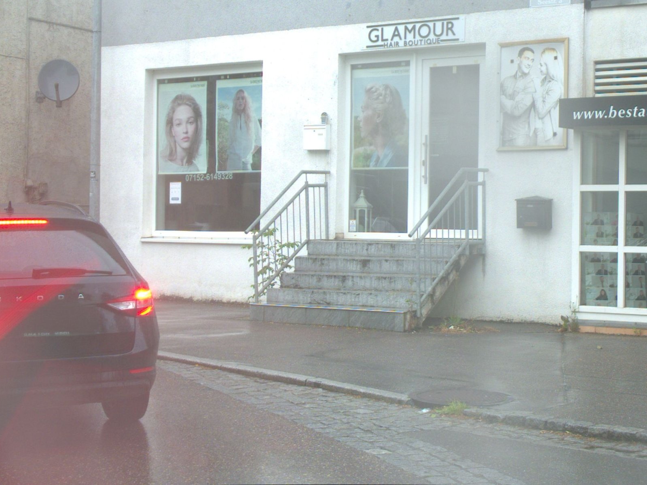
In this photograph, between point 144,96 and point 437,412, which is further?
point 144,96

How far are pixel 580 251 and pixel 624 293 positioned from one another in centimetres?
70

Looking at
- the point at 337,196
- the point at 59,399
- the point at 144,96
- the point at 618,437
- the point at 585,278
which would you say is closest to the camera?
the point at 59,399

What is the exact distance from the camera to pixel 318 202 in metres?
17.7

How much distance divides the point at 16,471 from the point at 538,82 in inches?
380

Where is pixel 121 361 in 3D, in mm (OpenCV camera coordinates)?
(-1231, 716, 8422)

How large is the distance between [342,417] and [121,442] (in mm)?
2013

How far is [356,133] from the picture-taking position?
1775 centimetres

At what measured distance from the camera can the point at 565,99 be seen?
1584cm

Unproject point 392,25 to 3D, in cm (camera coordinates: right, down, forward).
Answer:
(86, -269, 1727)

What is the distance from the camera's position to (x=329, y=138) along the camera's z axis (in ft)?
58.1

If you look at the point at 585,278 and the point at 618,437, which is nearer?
the point at 618,437

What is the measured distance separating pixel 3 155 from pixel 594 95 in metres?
10.1

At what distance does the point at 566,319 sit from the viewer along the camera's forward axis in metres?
15.9

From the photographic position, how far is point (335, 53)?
17764 mm

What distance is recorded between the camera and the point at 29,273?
8165mm

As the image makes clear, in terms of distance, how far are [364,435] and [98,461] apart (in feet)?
6.18

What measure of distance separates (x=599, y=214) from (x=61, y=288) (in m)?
8.63

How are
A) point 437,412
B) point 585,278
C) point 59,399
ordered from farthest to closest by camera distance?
point 585,278 → point 437,412 → point 59,399

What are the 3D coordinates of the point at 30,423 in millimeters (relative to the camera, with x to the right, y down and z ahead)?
(-1723, 1060, 8164)

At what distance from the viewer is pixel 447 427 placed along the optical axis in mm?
9489

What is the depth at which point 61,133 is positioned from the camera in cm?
2286

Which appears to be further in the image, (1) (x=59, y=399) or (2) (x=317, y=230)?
(2) (x=317, y=230)
